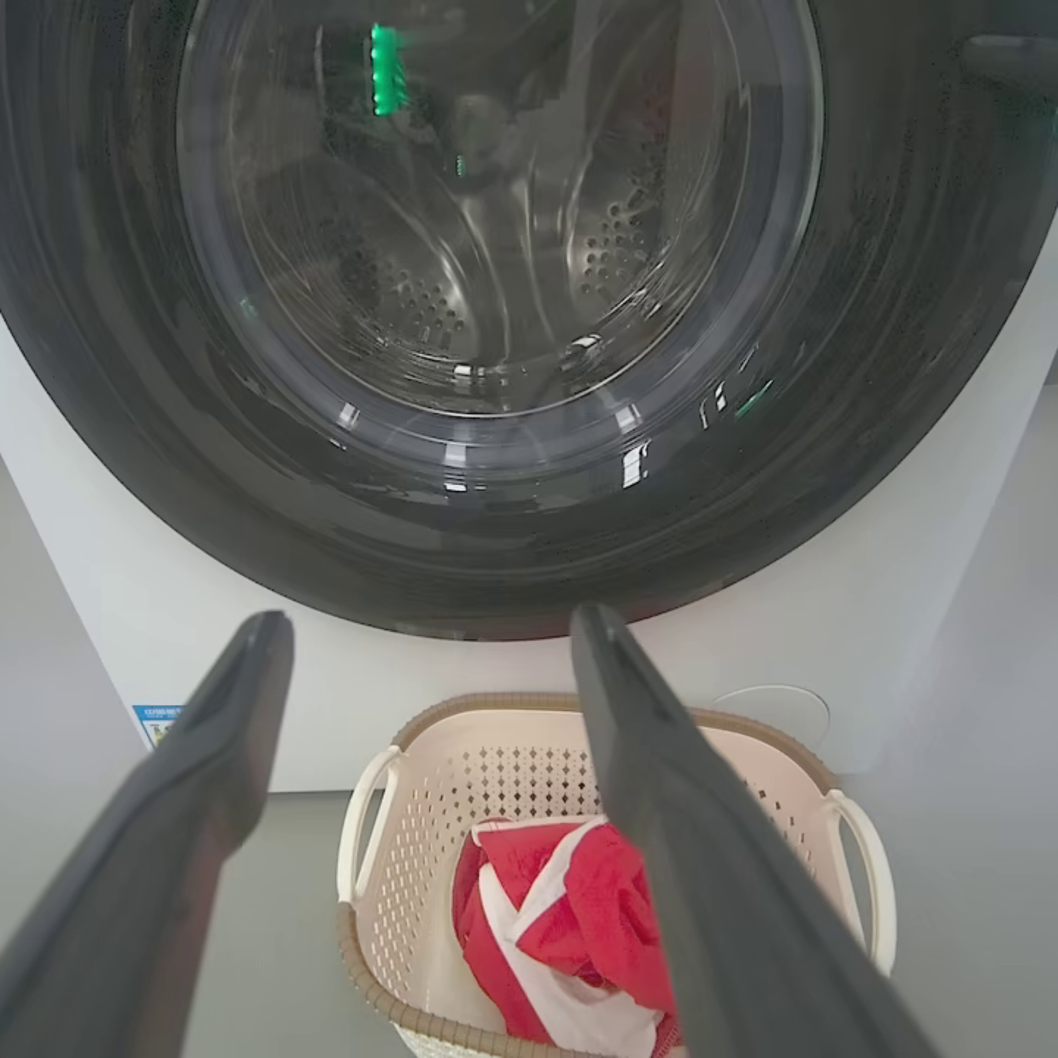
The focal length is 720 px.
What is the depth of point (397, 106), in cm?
34.8
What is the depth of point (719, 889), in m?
0.064
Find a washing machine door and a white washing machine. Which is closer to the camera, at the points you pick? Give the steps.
Washing machine door: pixel (77, 296), depth ≈ 33.6 cm
White washing machine: pixel (182, 587), depth ≈ 47.3 cm
Compare the depths: 33.6 < 47.3
Closer to the camera: washing machine door
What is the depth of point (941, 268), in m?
0.307
